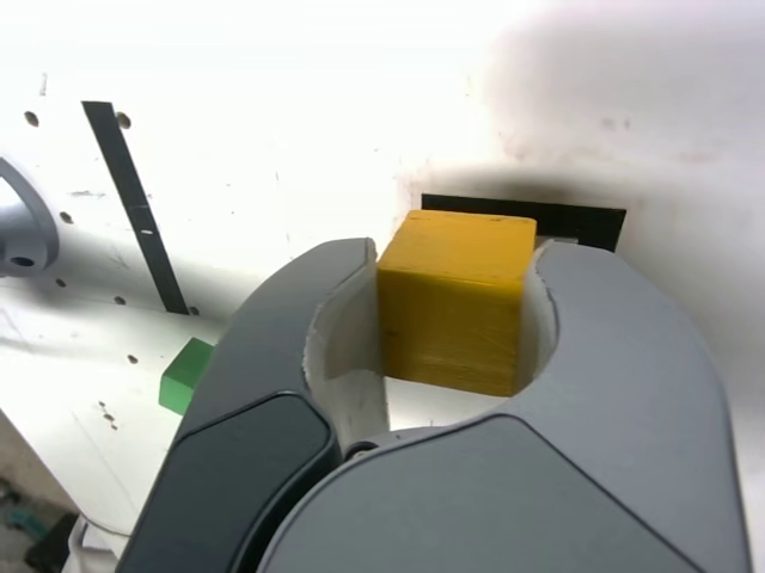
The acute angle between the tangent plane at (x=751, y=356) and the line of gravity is 90°.
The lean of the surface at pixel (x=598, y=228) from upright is 90°.
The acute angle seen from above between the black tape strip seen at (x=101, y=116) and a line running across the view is 87°.
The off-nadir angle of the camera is 39°.
